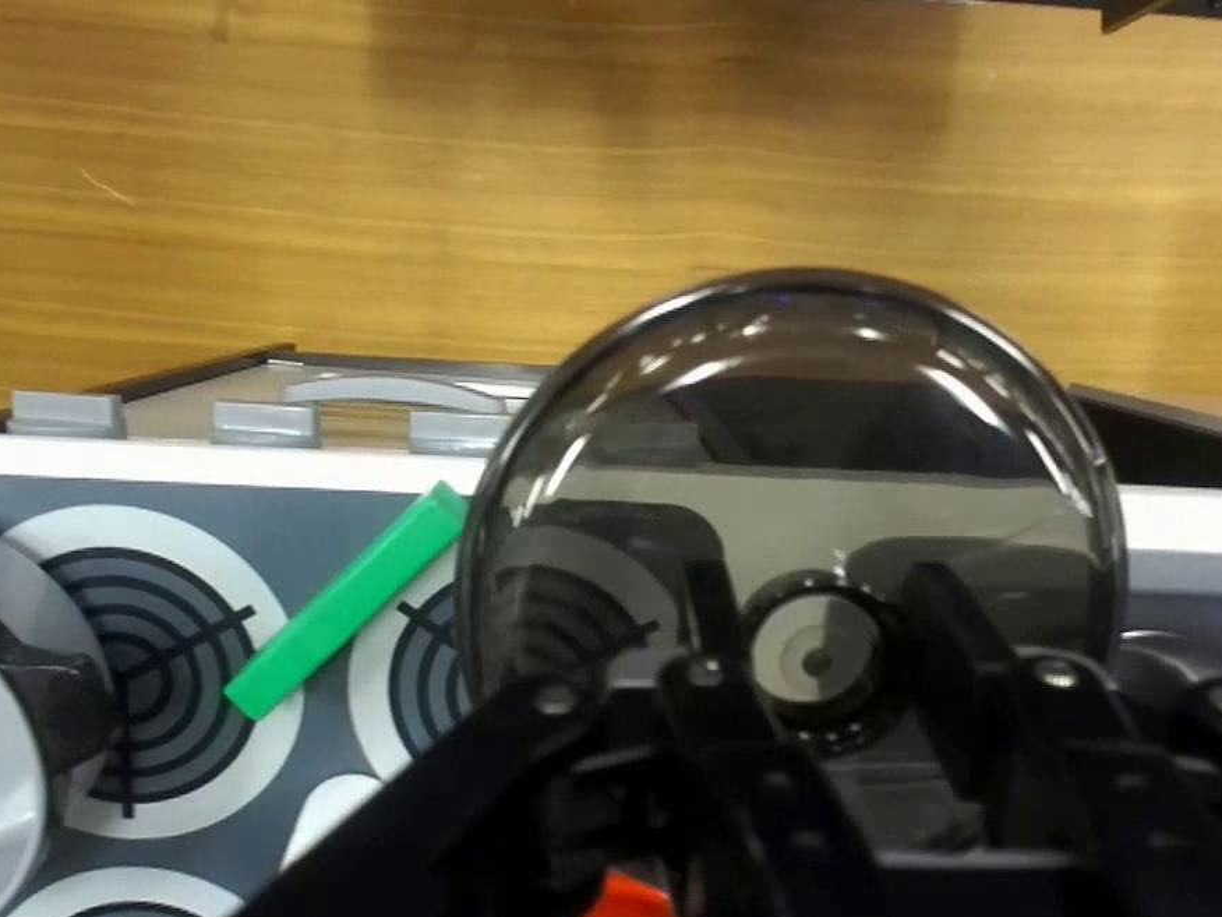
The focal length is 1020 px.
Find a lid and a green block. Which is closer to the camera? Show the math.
Lid: at (798, 434), depth ≈ 17.8 cm
Green block: at (420, 535), depth ≈ 31.2 cm
Comparison: 17.8 < 31.2
Closer: lid
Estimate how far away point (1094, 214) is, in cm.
83.6
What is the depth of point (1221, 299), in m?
0.858
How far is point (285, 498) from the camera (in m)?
0.327
